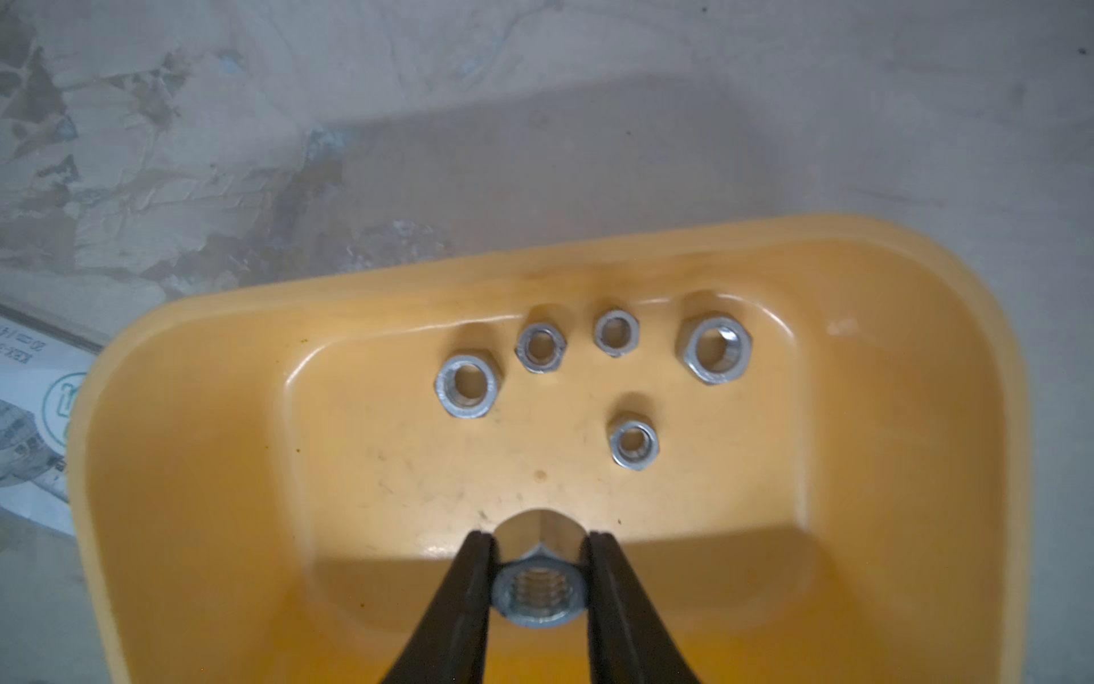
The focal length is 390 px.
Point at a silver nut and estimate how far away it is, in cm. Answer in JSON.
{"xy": [715, 340], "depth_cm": 15.3}
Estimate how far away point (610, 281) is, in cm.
14.9
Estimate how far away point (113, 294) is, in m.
0.17
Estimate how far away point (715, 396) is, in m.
0.16
